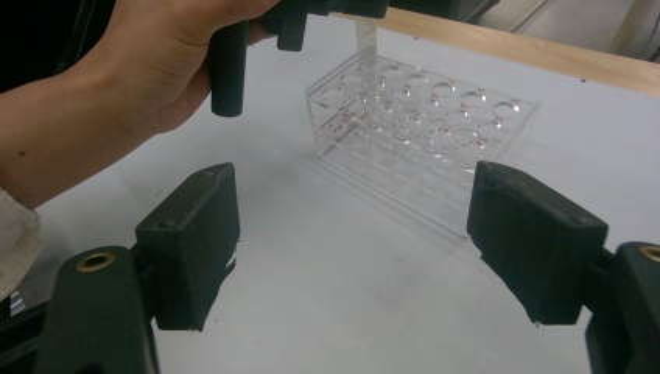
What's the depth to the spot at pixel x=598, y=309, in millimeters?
69 mm
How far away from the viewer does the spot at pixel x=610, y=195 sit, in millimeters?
258 mm
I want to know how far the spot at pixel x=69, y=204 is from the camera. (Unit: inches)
12.9 in
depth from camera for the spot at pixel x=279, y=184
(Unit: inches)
12.2 in
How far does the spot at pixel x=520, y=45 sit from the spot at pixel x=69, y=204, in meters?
0.553 m
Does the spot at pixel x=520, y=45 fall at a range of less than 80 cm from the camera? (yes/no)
yes
